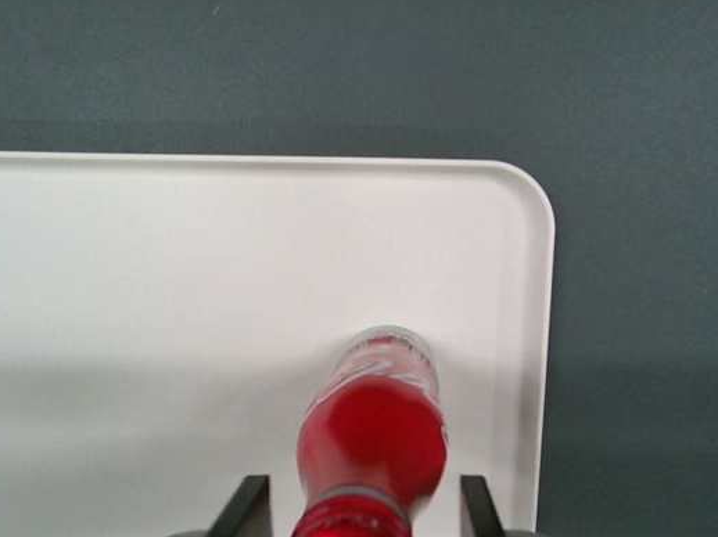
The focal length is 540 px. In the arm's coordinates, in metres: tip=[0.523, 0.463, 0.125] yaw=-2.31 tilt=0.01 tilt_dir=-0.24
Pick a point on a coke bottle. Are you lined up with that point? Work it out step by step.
Coke bottle: at (373, 442)
Spot straight below the gripper: (358, 500)
Offset right in the image ≈ 0.004 m
Offset up in the image ≈ 0.019 m
Image right, in the arm's axes = (cos(yaw), sin(yaw)) = (cos(-2.31), sin(-2.31)) = (-0.674, -0.739)
Image up, in the arm's axes = (-sin(yaw), cos(yaw)) = (0.739, -0.674)
Move = offset right · image right + offset up · image up = 0.004 · (-0.674, -0.739) + 0.019 · (0.739, -0.674) = (0.011, -0.016) m
Target = tip + move = (0.523, 0.463) + (0.011, -0.016) = (0.534, 0.447) m
Length of the move = √(0.011² + (-0.016)²) = 0.019 m
Lined up (within 0.02 m)? 0.019 < 0.02, so yes
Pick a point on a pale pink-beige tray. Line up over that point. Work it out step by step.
Pale pink-beige tray: at (108, 332)
Spot straight below the gripper: (358, 500)
Offset right in the image ≈ -0.147 m
Offset up in the image ≈ 0.030 m
Image right, in the arm's axes = (cos(yaw), sin(yaw)) = (cos(-2.31), sin(-2.31)) = (-0.674, -0.739)
Image up, in the arm's axes = (-sin(yaw), cos(yaw)) = (0.739, -0.674)
Move = offset right · image right + offset up · image up = -0.147 · (-0.674, -0.739) + 0.030 · (0.739, -0.674) = (0.121, 0.088) m
Target = tip + move = (0.523, 0.463) + (0.121, 0.088) = (0.644, 0.551) m
Length of the move = √(0.121² + 0.088²) = 0.150 m
Lined up to begin with (within 0.02 m)? 0.150 ≥ 0.02, so no
